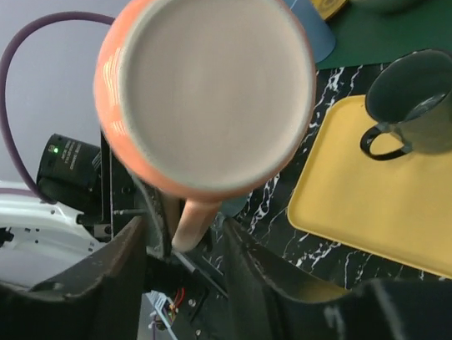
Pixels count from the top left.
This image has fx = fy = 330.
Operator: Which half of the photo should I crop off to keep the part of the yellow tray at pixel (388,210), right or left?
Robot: left
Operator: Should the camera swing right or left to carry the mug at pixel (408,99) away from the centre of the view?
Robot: left
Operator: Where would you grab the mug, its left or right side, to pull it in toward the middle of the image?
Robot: left
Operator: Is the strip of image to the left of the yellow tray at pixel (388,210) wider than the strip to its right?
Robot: yes
